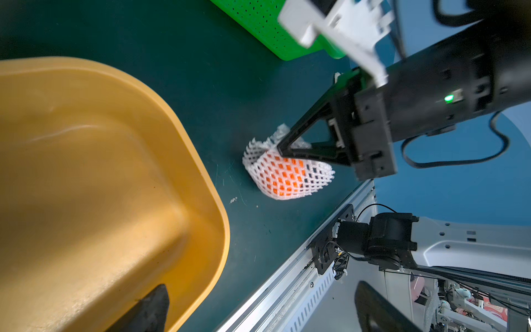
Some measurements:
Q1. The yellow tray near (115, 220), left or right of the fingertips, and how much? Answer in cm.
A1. left by 12.4 centimeters

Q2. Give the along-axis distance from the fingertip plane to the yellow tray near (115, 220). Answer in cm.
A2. 6.2 centimeters

